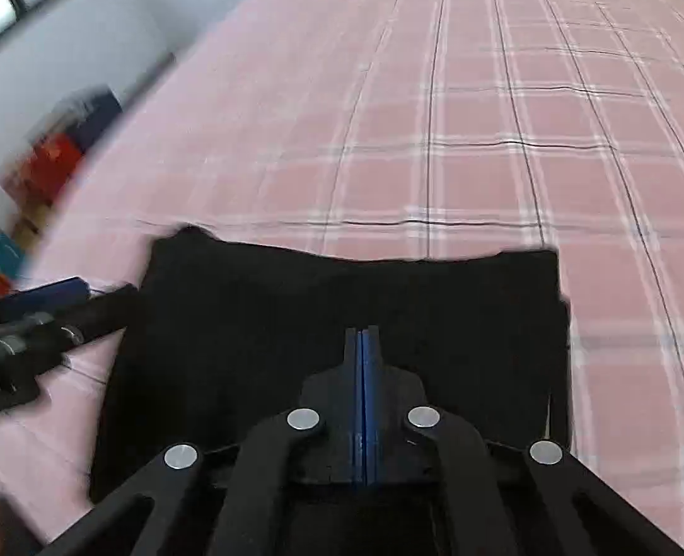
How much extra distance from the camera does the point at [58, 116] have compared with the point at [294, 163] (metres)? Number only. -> 1.31
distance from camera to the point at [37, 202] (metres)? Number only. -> 1.44
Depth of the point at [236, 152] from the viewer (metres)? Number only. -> 0.50
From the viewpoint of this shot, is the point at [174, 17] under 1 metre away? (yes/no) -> No
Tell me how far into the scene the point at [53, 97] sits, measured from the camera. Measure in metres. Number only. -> 1.69
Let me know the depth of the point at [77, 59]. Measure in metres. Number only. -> 1.77
